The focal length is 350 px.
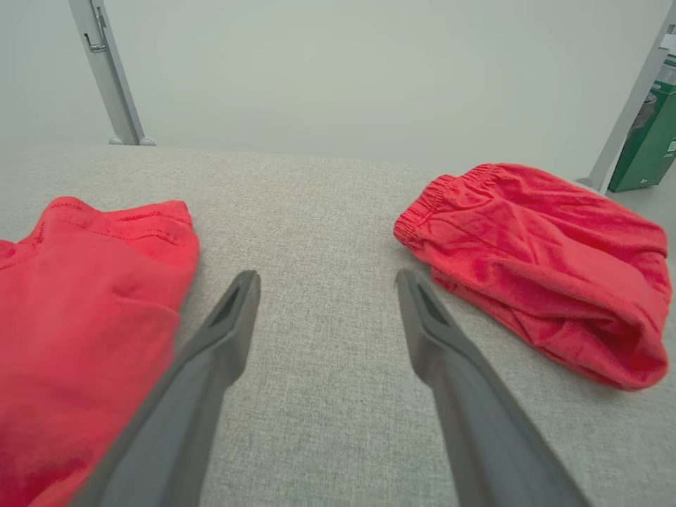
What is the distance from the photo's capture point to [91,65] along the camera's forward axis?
65.1 centimetres

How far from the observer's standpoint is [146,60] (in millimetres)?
650

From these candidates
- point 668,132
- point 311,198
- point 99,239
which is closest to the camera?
point 99,239

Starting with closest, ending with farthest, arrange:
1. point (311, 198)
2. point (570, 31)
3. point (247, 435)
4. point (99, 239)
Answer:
point (247, 435), point (99, 239), point (311, 198), point (570, 31)

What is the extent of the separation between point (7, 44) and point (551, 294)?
101.4cm

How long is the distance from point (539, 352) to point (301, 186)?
23.8 cm

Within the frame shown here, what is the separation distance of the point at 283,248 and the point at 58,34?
0.754m

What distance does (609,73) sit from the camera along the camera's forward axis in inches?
21.73

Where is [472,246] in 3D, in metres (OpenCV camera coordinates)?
(0.084, -0.005, 0.228)

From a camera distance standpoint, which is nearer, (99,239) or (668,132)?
(99,239)

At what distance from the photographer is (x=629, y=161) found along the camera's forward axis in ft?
3.654

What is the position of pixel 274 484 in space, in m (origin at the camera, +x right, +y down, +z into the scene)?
(-0.028, 0.103, 0.153)

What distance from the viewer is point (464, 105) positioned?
61.3cm

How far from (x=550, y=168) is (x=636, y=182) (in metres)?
0.792

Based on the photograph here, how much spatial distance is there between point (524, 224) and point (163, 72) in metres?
0.723

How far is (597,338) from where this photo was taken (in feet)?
0.610

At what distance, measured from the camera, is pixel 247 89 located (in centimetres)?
65.8

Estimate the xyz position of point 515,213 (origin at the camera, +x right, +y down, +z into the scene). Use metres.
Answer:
(0.108, -0.024, 0.219)

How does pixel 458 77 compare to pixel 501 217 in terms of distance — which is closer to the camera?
pixel 501 217

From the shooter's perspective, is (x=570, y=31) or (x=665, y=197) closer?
(x=570, y=31)

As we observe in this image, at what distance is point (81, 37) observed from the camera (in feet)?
2.038

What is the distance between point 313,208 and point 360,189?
5.8cm

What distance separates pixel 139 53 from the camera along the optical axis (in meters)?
0.643
